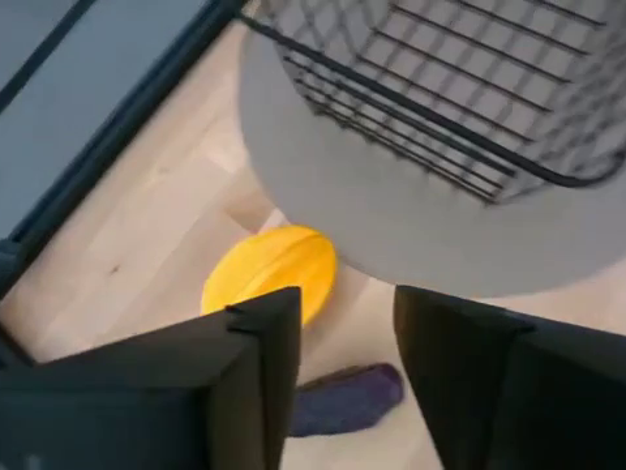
1. Estimate the camera's range to the spot at pixel (x=269, y=60).
A: 14.7 centimeters B: 23.6 centimeters C: 61.3 centimeters D: 38.1 centimeters
D
2. Estimate the camera's range to the spot at pixel (x=552, y=68).
A: 34.3 centimeters B: 66.0 centimeters
A
3. Estimate the camera's range to the spot at pixel (x=368, y=227).
A: 33.0 centimeters B: 150.1 centimeters C: 54.7 centimeters D: 90.6 centimeters
A
4. Estimate the camera's range to the spot at pixel (x=162, y=210).
A: 17.6 centimeters B: 35.9 centimeters C: 148.6 centimeters D: 73.0 centimeters
B
5. Estimate the camera's range to the spot at pixel (x=243, y=255).
A: 30.0 centimeters B: 56.1 centimeters C: 104.9 centimeters D: 196.1 centimeters
A
